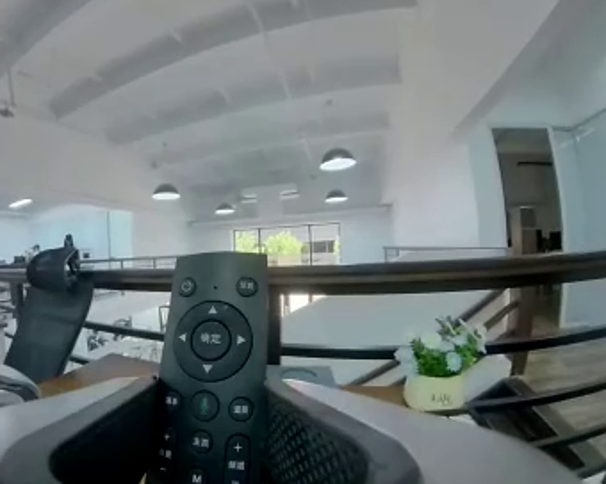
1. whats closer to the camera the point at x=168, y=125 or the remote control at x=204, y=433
the remote control at x=204, y=433
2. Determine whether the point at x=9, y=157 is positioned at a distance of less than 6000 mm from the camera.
Yes.
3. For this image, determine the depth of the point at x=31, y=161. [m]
That's 2.882 m.
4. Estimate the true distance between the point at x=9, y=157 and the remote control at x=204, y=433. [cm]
About 535.2 cm.
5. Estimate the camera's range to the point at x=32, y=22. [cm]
The point at x=32, y=22 sits about 137.2 cm away.
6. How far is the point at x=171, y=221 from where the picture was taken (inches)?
223.4 in, roughly.
